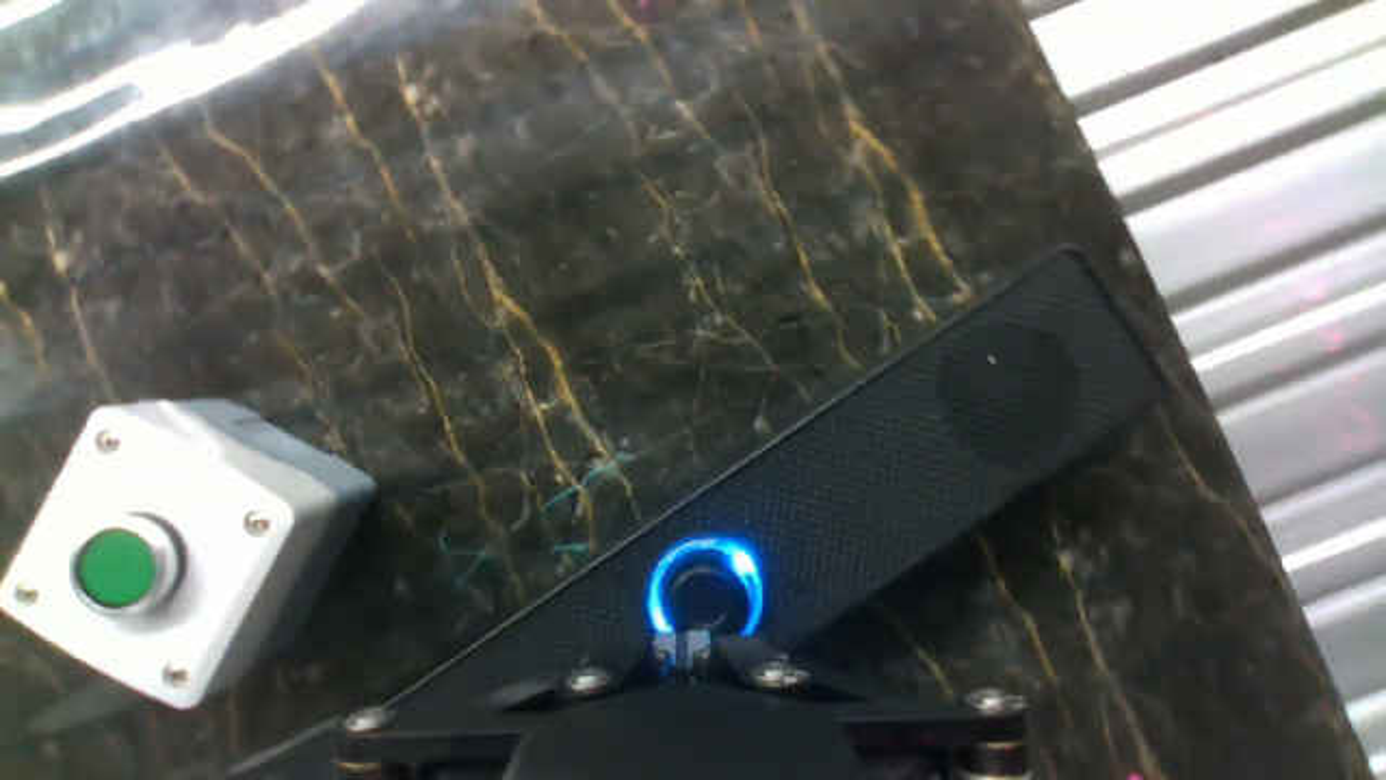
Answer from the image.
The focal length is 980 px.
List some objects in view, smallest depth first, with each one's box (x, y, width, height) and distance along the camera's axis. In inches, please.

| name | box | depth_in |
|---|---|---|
| white push button box | [0, 401, 375, 307] | 11.1 |
| black soundbar speaker | [392, 249, 773, 479] | 11.7 |

